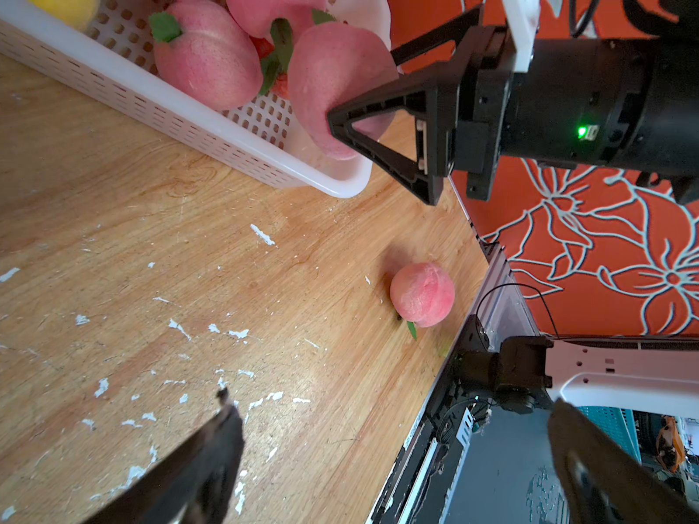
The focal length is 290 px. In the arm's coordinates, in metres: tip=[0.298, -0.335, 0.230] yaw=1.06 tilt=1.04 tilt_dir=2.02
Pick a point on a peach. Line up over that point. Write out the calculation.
Peach: at (420, 286)
Going straight down, the gripper lands at: (205, 383)
Offset right in the image ≈ 0.200 m
Offset up in the image ≈ 0.094 m
Image right, in the arm's axes = (cos(yaw), sin(yaw)) = (cos(1.06), sin(1.06)) = (0.489, 0.872)
Image up, in the arm's axes = (-sin(yaw), cos(yaw)) = (-0.872, 0.489)
Move = offset right * image right + offset up * image up = 0.200 * (0.489, 0.872) + 0.094 * (-0.872, 0.489) = (0.016, 0.220) m
Goal = tip + move = (0.298, -0.335) + (0.016, 0.220) = (0.314, -0.115) m
Distance to move = sqrt(0.016^2 + 0.220^2) = 0.221 m
Lined up to begin with (within 0.02 m)? 0.221 >= 0.02, so no
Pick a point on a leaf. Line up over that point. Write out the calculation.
Leaf: at (164, 24)
Going straight down, the gripper lands at: (205, 383)
Offset right in the image ≈ -0.082 m
Offset up in the image ≈ 0.221 m
Image right, in the arm's axes = (cos(yaw), sin(yaw)) = (cos(1.06), sin(1.06)) = (0.489, 0.872)
Image up, in the arm's axes = (-sin(yaw), cos(yaw)) = (-0.872, 0.489)
Move = offset right * image right + offset up * image up = -0.082 * (0.489, 0.872) + 0.221 * (-0.872, 0.489) = (-0.233, 0.037) m
Goal = tip + move = (0.298, -0.335) + (-0.233, 0.037) = (0.065, -0.298) m
Distance to move = sqrt((-0.233)^2 + 0.037^2) = 0.236 m
Lined up to begin with (within 0.02 m)? 0.236 >= 0.02, so no
